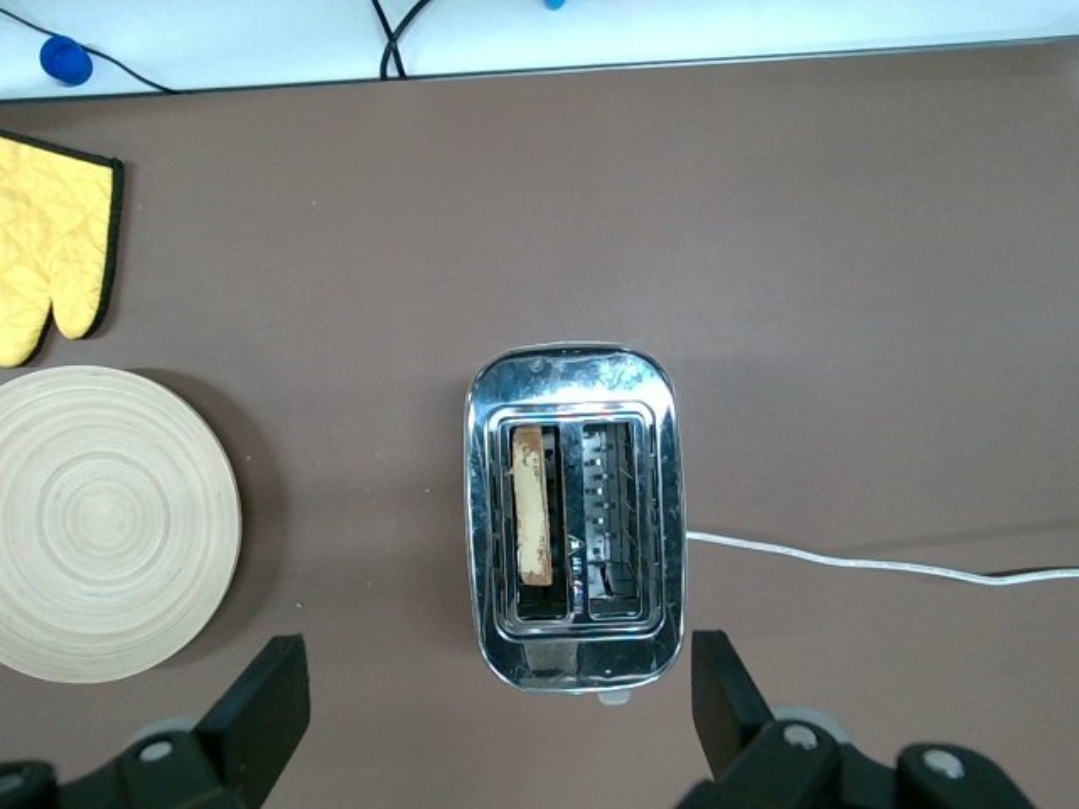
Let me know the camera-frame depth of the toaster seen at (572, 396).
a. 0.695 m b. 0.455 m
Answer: b
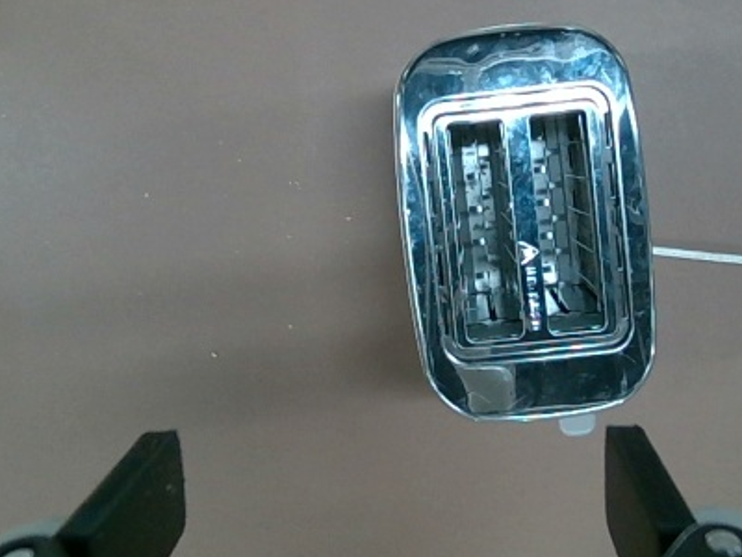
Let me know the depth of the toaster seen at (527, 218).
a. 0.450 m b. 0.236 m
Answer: a
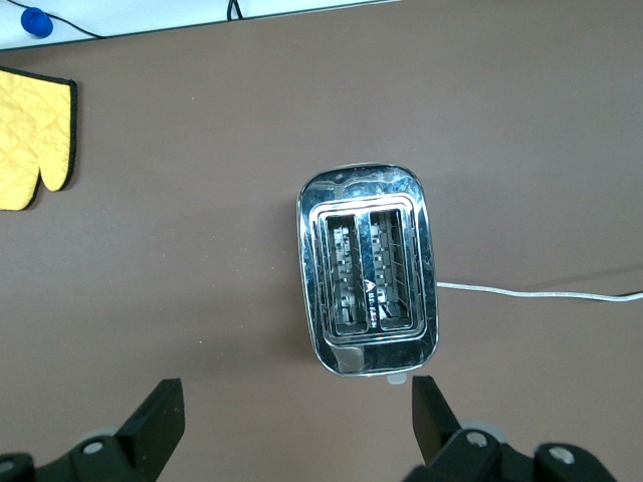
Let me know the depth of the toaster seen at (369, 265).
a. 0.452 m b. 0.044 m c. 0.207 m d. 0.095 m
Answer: a
